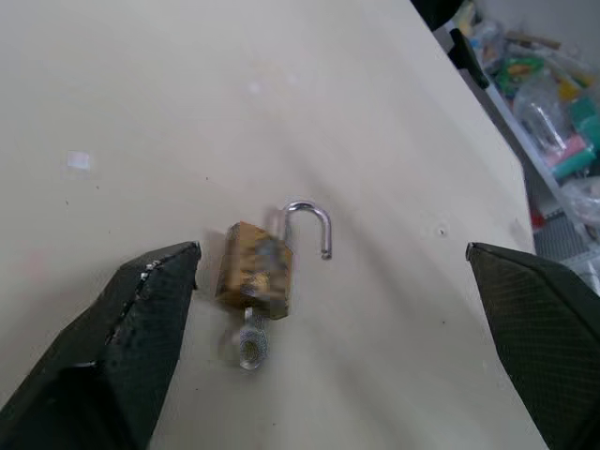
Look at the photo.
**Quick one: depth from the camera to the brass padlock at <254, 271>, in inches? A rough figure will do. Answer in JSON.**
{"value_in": 4}

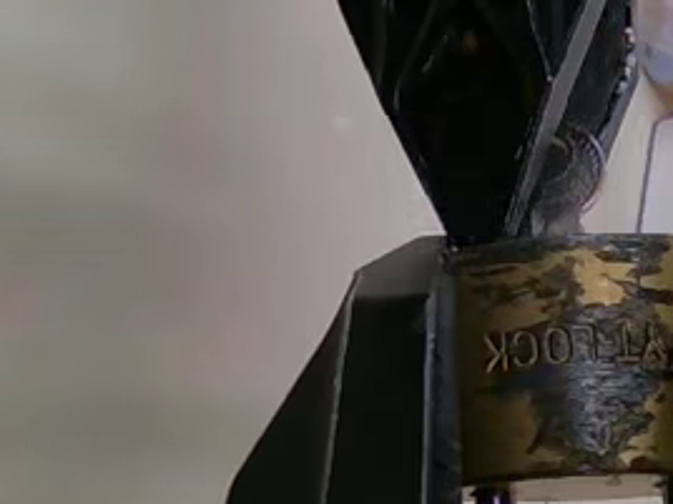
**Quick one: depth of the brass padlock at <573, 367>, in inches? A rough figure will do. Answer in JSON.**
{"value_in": 3}

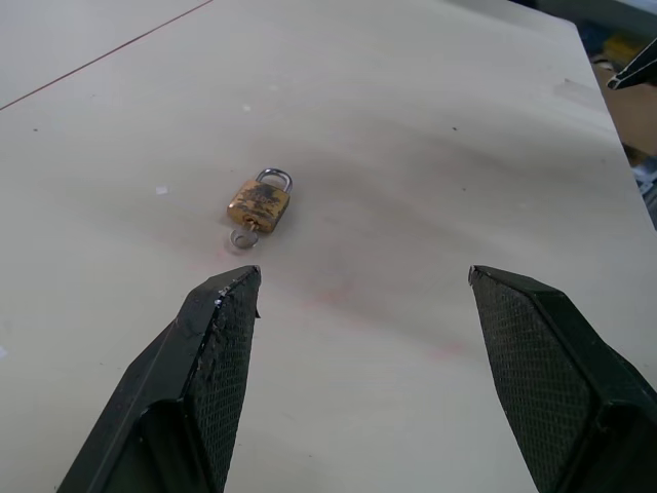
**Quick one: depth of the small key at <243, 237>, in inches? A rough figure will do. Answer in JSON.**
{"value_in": 7}

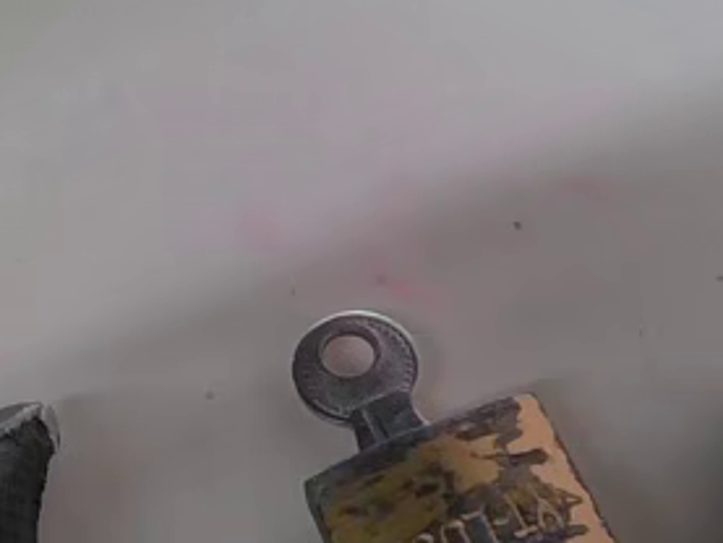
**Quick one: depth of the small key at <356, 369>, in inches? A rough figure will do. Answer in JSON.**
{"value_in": 4}

